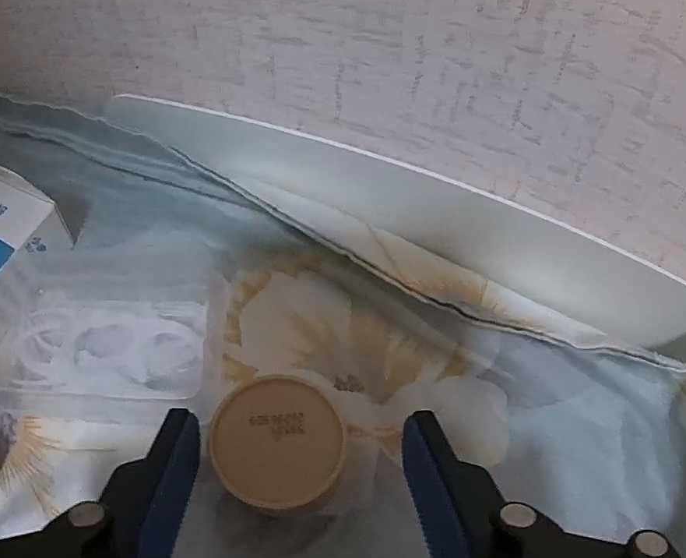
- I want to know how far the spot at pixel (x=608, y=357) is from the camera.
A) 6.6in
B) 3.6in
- A
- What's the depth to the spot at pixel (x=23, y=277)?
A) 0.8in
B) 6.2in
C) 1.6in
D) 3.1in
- B
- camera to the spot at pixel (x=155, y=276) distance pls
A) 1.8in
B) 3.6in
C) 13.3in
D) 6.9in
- D
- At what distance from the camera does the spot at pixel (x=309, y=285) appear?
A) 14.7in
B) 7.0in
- B
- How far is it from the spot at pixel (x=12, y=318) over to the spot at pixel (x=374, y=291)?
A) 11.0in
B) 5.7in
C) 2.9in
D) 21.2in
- B
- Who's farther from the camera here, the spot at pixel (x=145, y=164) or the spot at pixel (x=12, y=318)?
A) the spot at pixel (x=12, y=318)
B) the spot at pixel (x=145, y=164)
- B
